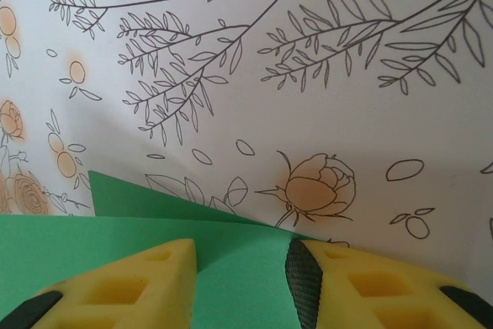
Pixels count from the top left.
TCP approach offset of the green paper at (x=34, y=251) ... 1.0 cm.
the green paper at (x=34, y=251) side-to-side offset from the gripper axis ... 7.0 cm to the left.
